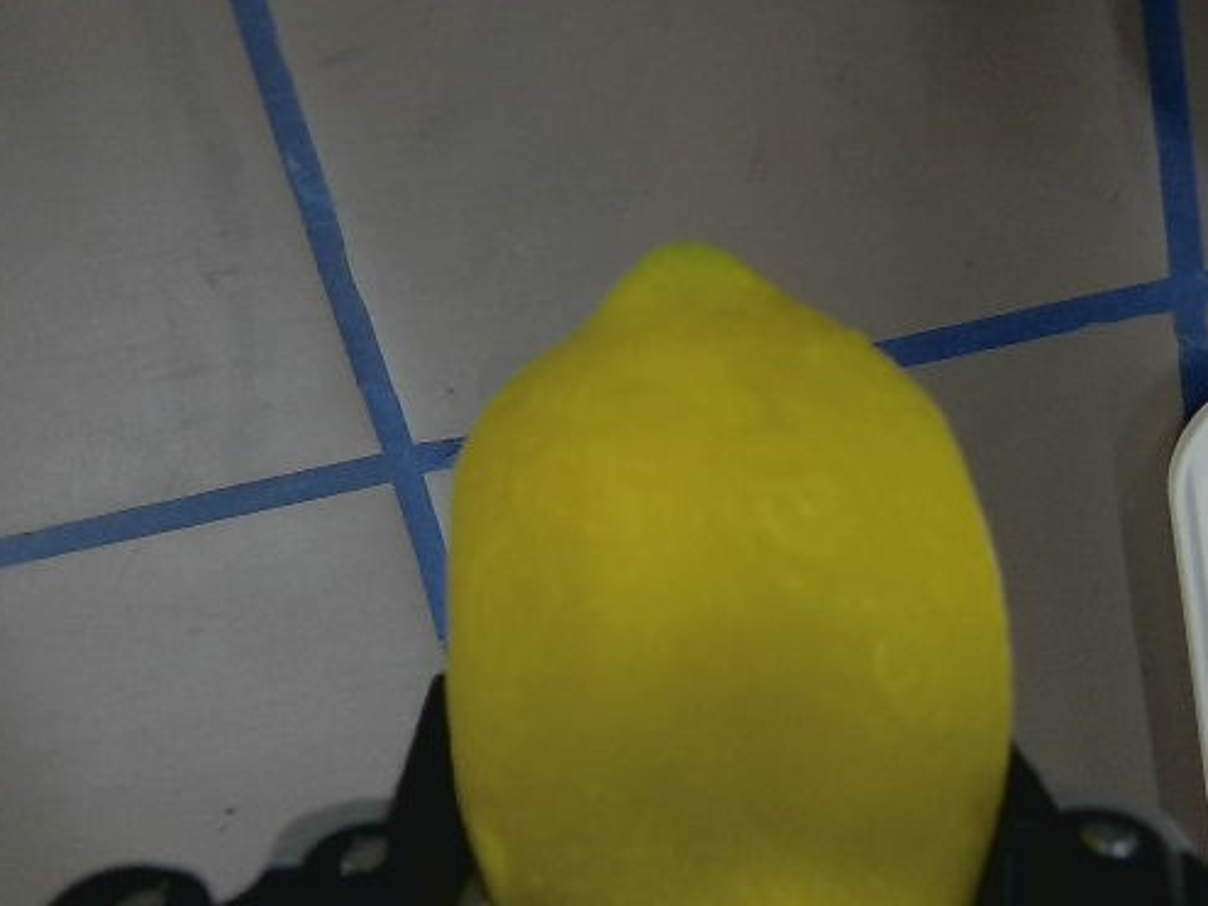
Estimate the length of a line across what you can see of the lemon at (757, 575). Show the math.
True size ≈ 6.0 cm
Opposite edges: (450, 575), (996, 575)
Size in pixels = 996 - 450 = 546 px
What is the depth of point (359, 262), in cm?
32.6
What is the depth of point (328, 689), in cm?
36.8
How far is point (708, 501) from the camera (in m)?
0.115
